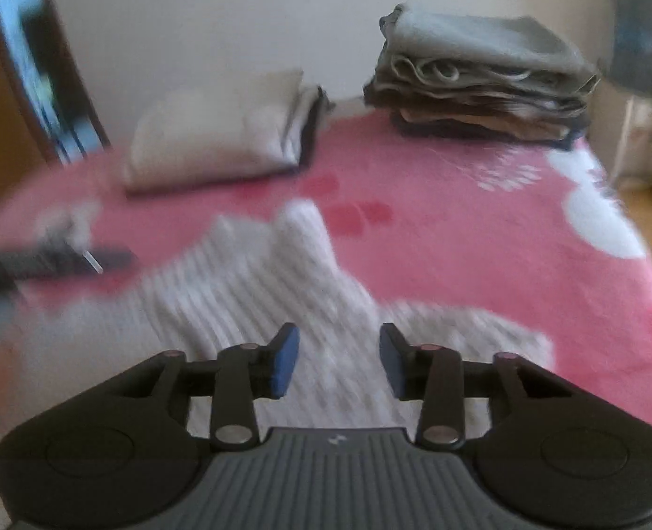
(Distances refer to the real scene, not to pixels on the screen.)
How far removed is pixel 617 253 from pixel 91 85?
6.617ft

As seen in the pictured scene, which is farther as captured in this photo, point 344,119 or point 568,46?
point 344,119

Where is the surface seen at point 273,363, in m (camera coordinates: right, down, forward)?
(-0.015, 0.027, 0.094)

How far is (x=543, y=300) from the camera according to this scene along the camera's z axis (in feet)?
0.695

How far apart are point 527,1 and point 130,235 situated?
4.348 feet

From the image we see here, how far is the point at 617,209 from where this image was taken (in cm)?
24.6

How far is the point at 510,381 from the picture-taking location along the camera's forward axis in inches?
2.84

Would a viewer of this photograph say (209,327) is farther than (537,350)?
Yes

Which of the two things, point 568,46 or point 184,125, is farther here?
point 184,125

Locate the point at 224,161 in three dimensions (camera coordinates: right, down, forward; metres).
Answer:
(-0.125, -0.125, 0.406)

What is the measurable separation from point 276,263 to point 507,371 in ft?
0.643

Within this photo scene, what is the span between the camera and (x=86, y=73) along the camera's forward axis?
4.179ft

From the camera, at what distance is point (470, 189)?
311 millimetres

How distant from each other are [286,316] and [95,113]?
1.896 meters

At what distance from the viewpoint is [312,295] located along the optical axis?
0.742 feet

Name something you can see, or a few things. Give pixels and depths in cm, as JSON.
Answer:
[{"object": "pink flowered blanket", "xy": [448, 250], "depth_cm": 26.7}]

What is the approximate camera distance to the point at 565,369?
0.570 feet

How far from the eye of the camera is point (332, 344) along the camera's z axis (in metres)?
0.201
